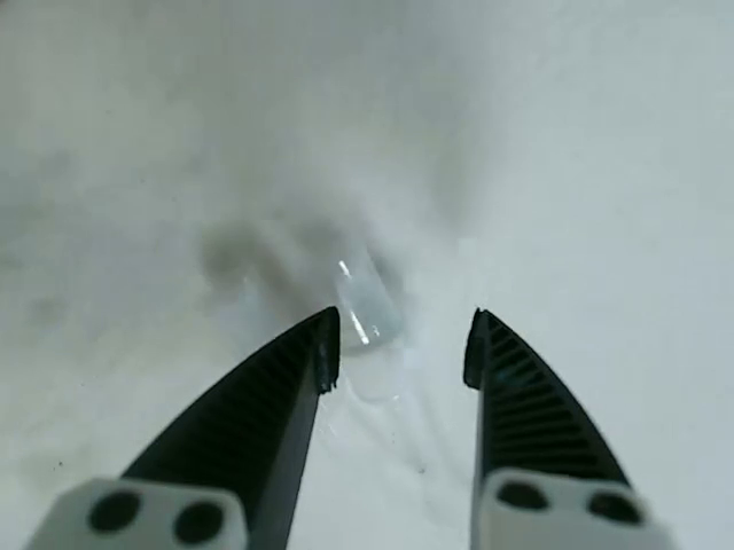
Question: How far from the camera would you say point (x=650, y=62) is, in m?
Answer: Around 0.140 m

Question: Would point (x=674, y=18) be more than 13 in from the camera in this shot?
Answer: No

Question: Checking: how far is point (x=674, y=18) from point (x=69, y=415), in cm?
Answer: Around 20.0 cm

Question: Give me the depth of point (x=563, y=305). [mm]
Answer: Around 175 mm

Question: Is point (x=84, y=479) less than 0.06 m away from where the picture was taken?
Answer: No

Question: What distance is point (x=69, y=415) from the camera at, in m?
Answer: Around 0.150 m

